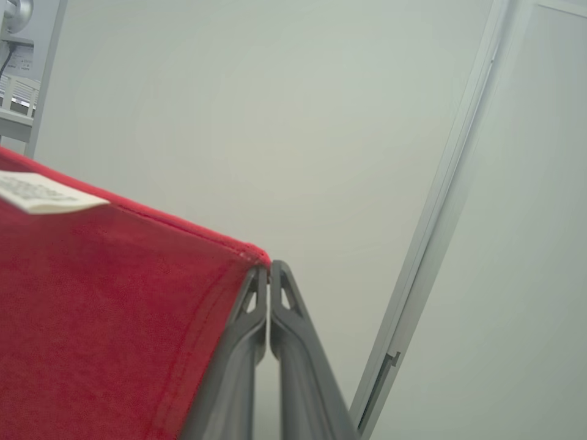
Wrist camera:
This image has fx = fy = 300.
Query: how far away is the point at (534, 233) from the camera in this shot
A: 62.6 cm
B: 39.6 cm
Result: A
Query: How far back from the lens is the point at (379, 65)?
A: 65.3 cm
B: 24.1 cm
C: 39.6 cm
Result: A
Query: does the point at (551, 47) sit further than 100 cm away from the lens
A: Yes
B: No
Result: B
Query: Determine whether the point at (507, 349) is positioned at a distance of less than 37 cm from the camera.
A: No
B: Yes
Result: A
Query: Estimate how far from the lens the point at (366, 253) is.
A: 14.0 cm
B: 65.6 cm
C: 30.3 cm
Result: B
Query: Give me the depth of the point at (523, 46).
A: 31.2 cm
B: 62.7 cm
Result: B
